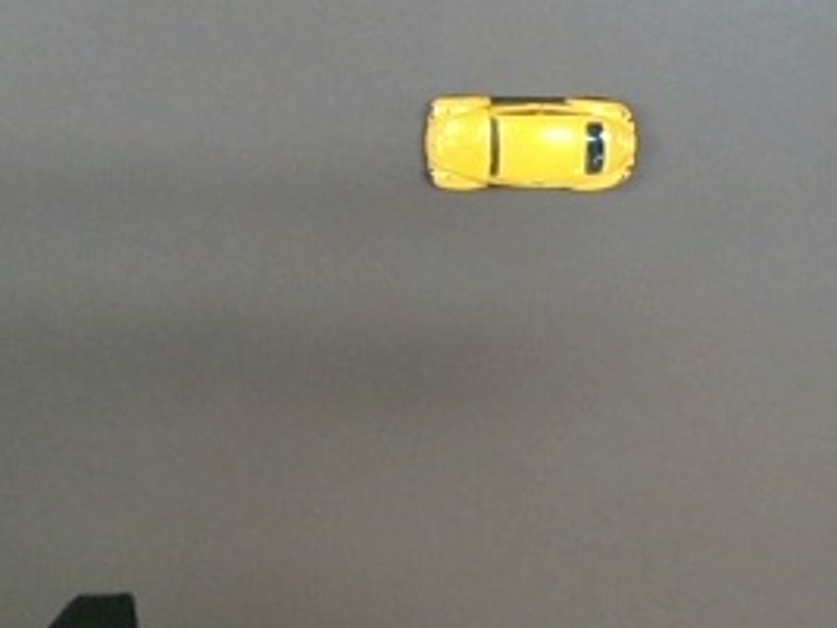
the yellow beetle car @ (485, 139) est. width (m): 0.043
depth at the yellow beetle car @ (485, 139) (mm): 589
